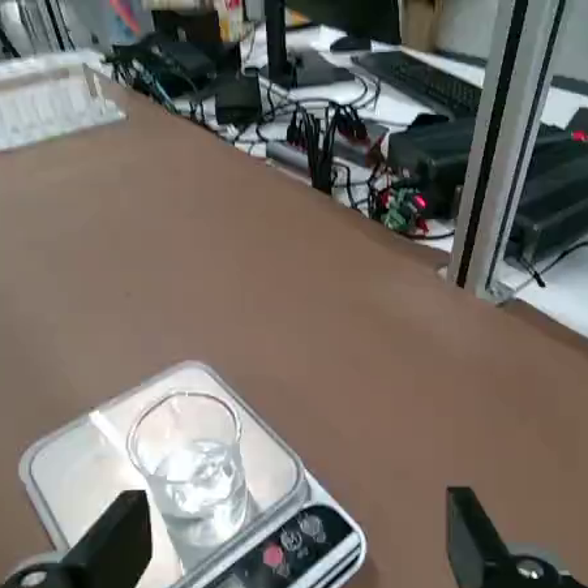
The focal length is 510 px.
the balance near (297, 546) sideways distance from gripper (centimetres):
left: 1.2
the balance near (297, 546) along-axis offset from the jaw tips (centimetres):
13.9
